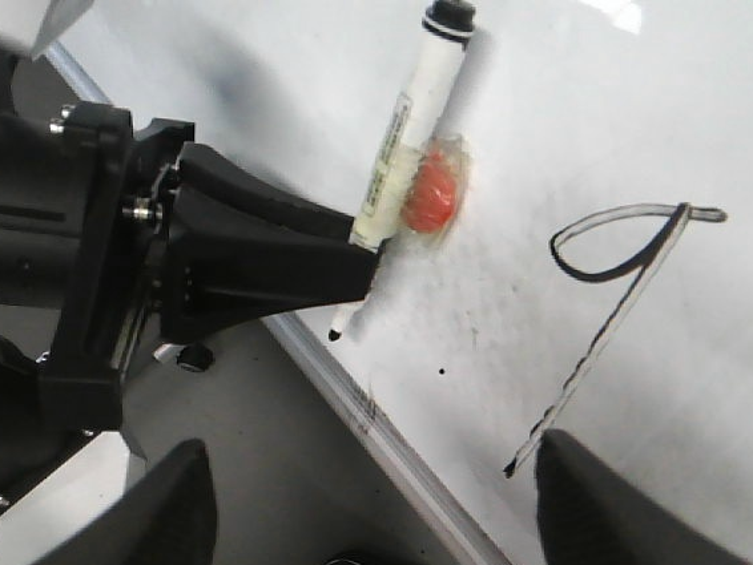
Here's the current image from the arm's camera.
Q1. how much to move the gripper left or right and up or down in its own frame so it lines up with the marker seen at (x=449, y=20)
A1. right by 23 mm, up by 81 mm

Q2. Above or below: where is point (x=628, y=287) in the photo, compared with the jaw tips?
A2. above

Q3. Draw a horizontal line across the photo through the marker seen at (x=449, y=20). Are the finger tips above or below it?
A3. below

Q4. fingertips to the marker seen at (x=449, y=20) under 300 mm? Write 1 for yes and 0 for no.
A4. 1

